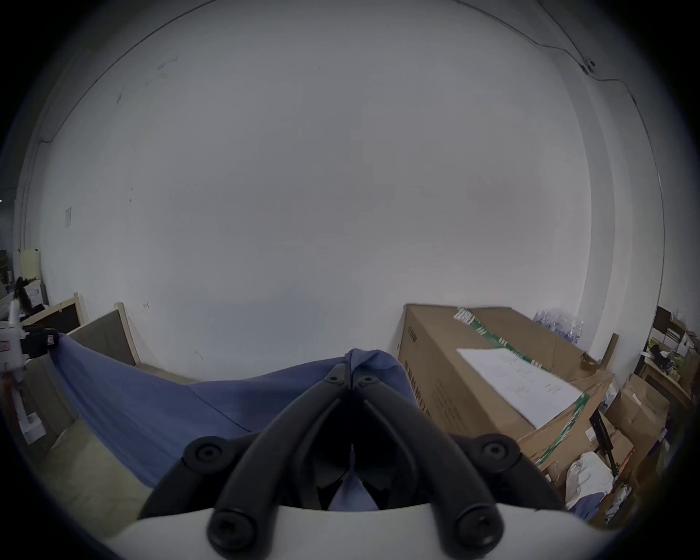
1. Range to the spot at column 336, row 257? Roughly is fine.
around 71cm
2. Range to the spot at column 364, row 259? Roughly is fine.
around 72cm
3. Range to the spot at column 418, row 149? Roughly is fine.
around 63cm
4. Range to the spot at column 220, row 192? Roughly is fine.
around 64cm
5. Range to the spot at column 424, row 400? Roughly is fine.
around 51cm
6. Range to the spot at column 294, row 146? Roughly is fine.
around 62cm
